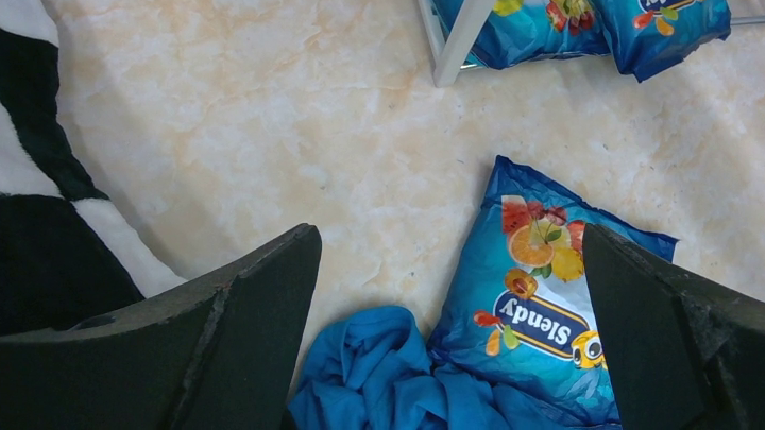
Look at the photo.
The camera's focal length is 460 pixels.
Question: Lateral offset, tool tip to the teal-blue cloth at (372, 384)? Roughly is fine.
Answer: left by 6 cm

Question: Figure out whether the blue bag at (538, 27) lies left or right of the hand.
Answer: right

Question: Is the blue bag at (538, 27) still farther away than 17 cm along the line the tool tip is pointing?
Answer: yep

Question: fingertips to the teal-blue cloth, forward component along the gripper's pointing direction only? Roughly is fine.
Answer: about 2 cm

